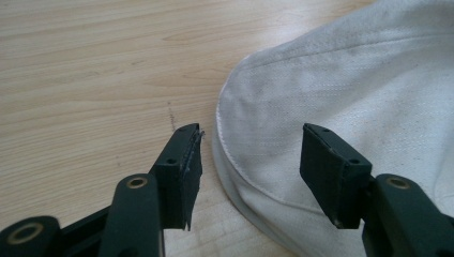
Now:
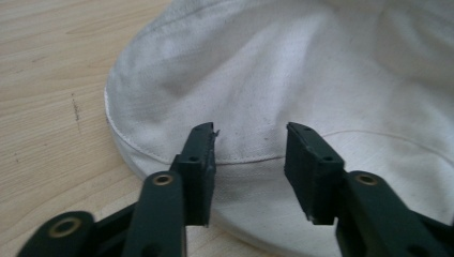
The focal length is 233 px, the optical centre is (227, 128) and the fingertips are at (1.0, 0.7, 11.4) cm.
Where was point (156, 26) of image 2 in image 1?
[293, 55]
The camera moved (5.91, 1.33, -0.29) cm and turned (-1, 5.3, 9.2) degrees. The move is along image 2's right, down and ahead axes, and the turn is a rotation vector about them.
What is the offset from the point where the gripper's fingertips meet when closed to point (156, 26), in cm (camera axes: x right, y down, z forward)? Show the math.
Same point in image 1: (293, 55)
Lens distortion: small
Without the rotation = (293, 55) rotated by (1, -5.3, -9.2) degrees = (258, 44)
Shift in x = 258 − 156 = 102 px
Pixels from centre = 258 − 227 = 31 px
Depth = (focal length × move right − pixels from centre × move ahead) ÷ shift = (233 × 5.91 − 31 × (-0.29)) ÷ 102 = (1377.03 − (-8.99)) ÷ 102 = 1386.02 ÷ 102 = 13.6 cm
Right of the camera = (x − centre x) × depth ÷ focal length = (156 − 227) × 13.6 ÷ 233 = -4.1 cm
Down from the camera = (y − centre y) × depth ÷ focal length = (26 − 128) × 13.6 ÷ 233 = -6.0 cm
Offset = (right, down, depth) − fingertips = (-4.1, -6.0, 13.6) − (1.0, 0.7, 11.4) = (-5.1, -6.7, 2.2) cm
Is that point where the fingertips would close? no
